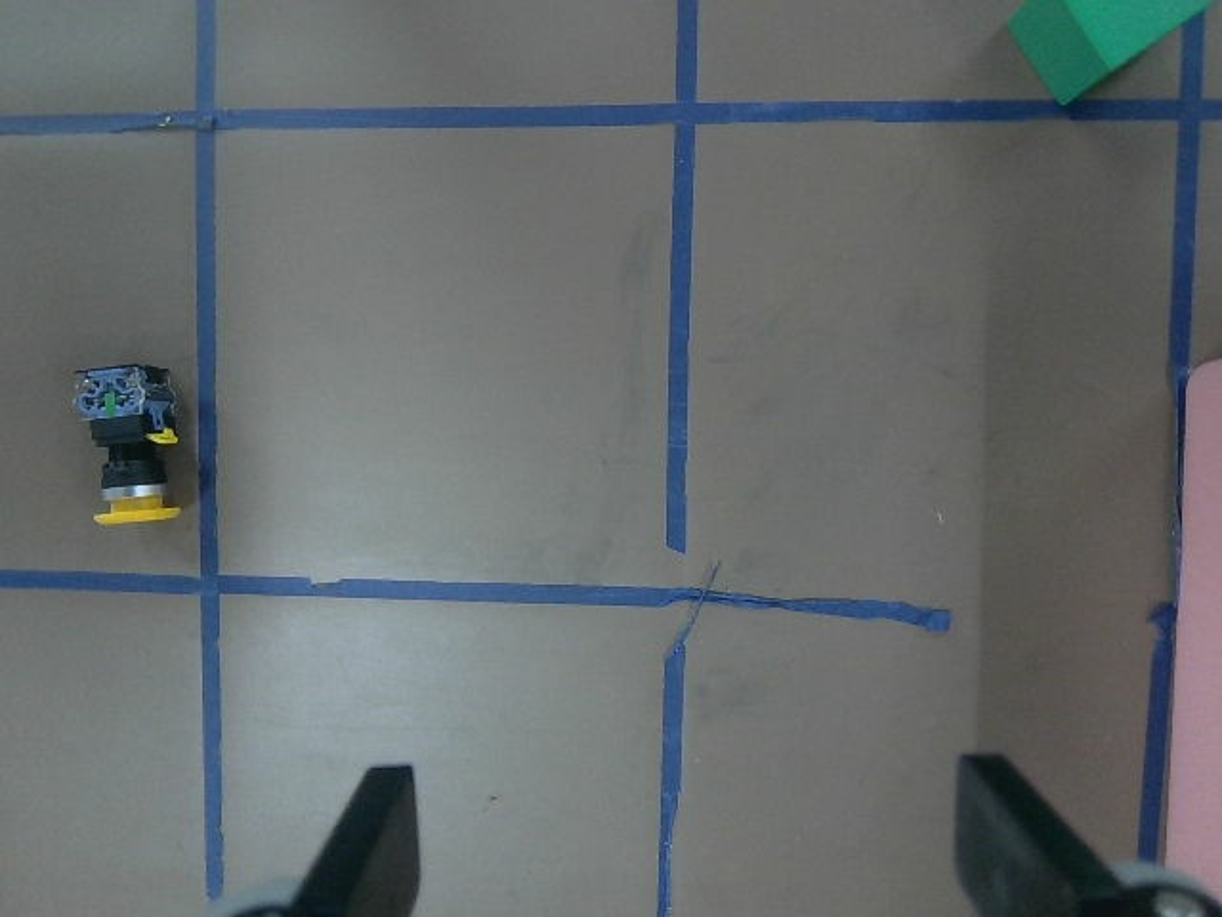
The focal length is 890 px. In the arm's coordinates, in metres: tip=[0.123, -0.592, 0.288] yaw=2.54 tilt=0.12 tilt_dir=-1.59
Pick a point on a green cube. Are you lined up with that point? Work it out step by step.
Green cube: at (1075, 42)
Where the gripper would land: (682, 574)
Offset right in the image ≈ 0.172 m
Offset up in the image ≈ 0.230 m
Image right, in the arm's axes = (cos(yaw), sin(yaw)) = (cos(2.54), sin(2.54)) = (-0.824, 0.566)
Image up, in the arm's axes = (-sin(yaw), cos(yaw)) = (-0.566, -0.824)
Move = offset right × image right + offset up × image up = 0.172 × (-0.824, 0.566) + 0.230 × (-0.566, -0.824) = (-0.272, -0.092) m
Goal = tip + move = (0.123, -0.592) + (-0.272, -0.092) = (-0.149, -0.684) m
Distance to move = √((-0.272)² + (-0.092)²) = 0.287 m
Lined up (within 0.02 m)? 0.287 ≥ 0.02, so no
